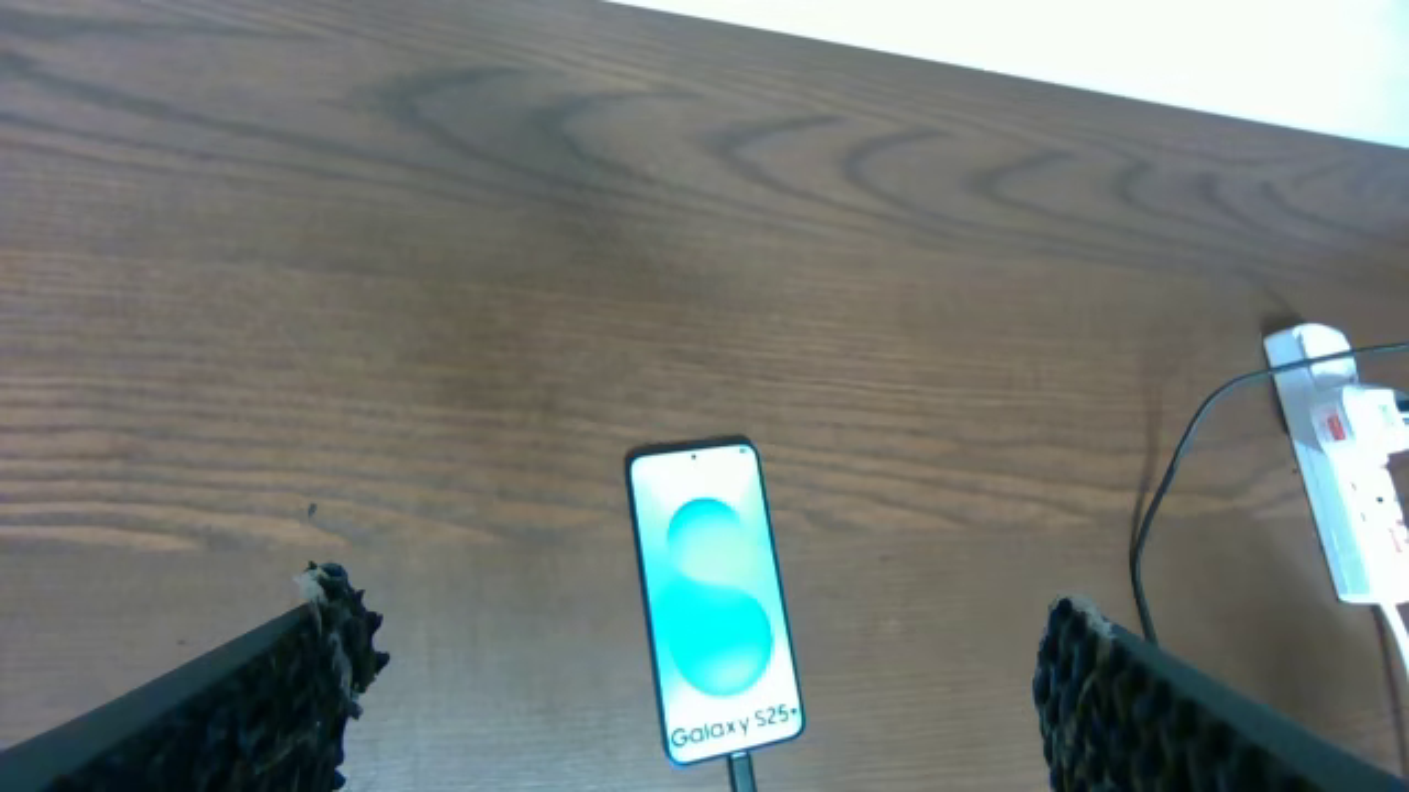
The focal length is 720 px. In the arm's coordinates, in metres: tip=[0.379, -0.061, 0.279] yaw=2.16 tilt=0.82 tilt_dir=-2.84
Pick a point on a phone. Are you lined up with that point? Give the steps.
Phone: pixel (707, 557)
Spot straight below the gripper: (541, 639)
Error right in the picture ≈ 0.082 m
Error up in the picture ≈ 0.042 m
Picture right, in the arm's axes = (cos(yaw), sin(yaw)) = (cos(2.16), sin(2.16)) = (-0.556, 0.831)
Picture up, in the arm's axes = (-sin(yaw), cos(yaw)) = (-0.831, -0.556)
Move = error right × picture right + error up × picture up = 0.082 × (-0.556, 0.831) + 0.042 × (-0.831, -0.556) = (-0.080, 0.045) m
Target = tip + move = (0.379, -0.061) + (-0.080, 0.045) = (0.299, -0.016) m
Length of the move = √((-0.080)² + 0.045²) = 0.092 m
Lined up (within 0.02 m)? 0.092 ≥ 0.02, so no
